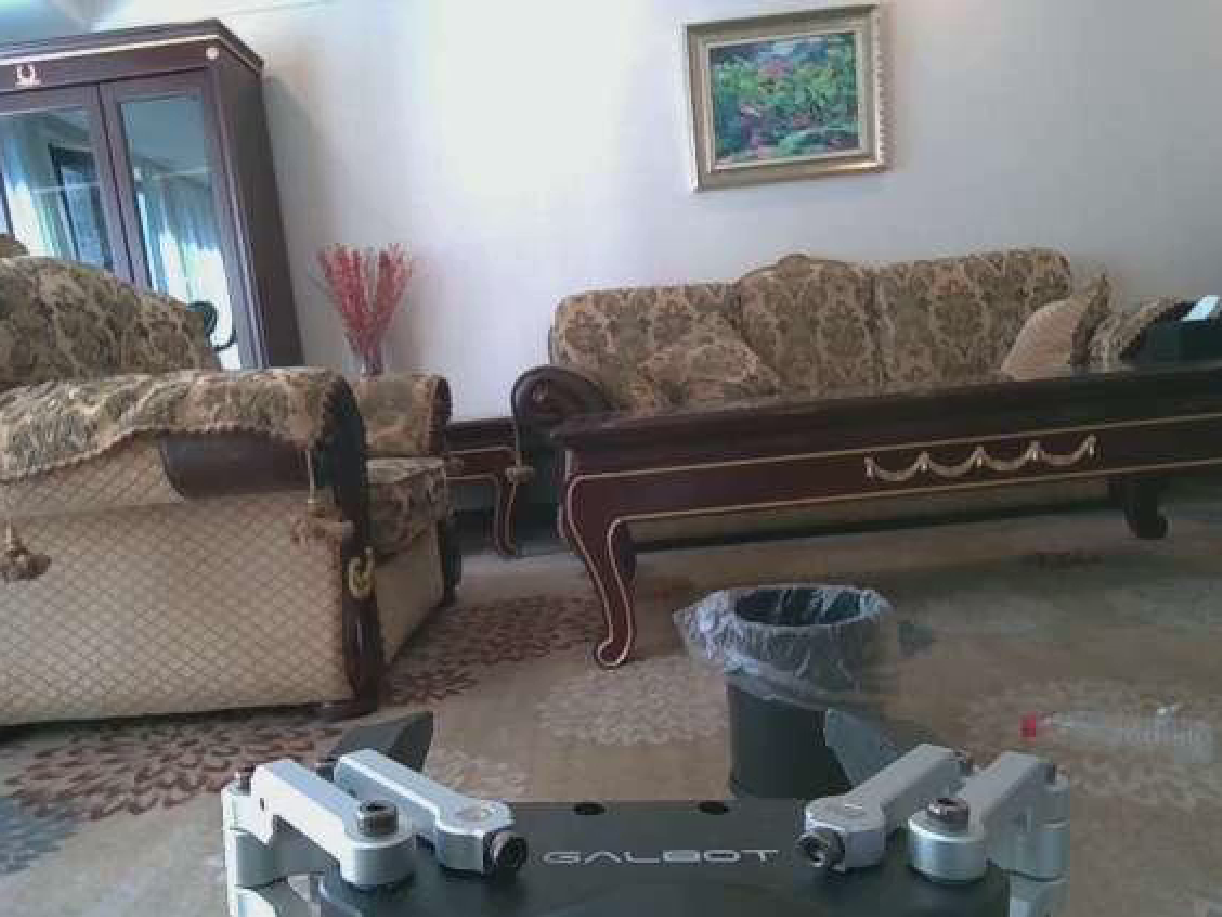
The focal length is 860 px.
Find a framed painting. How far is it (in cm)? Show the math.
Pixel: (785, 94)
Edge pixels: (691, 106), (883, 85)
Apparent size = sqrt((883 - 691)^2 + (106 - 85)^2) = 193 px
True size: about 78.7 cm
Distance = focal length * true size / apparent size = 860 * 78.7 / 193 = 350.7 cm
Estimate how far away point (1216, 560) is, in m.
2.125
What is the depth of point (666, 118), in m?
3.561
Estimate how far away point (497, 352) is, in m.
3.766
